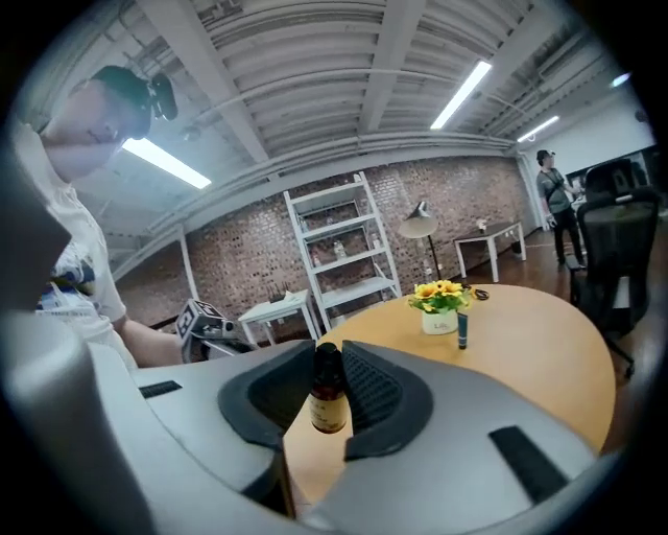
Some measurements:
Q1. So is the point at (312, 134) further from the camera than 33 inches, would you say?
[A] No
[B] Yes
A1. B

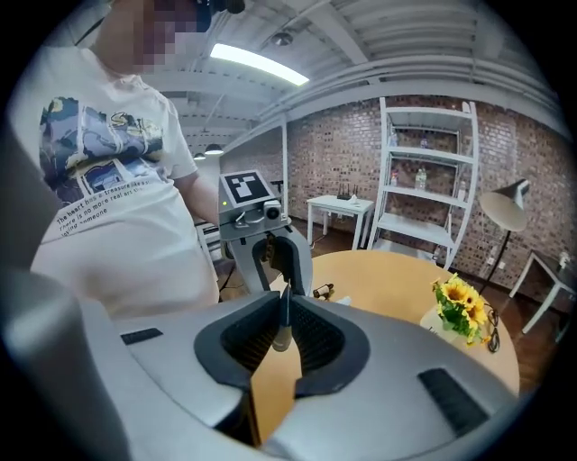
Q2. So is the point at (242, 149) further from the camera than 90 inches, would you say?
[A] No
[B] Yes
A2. B

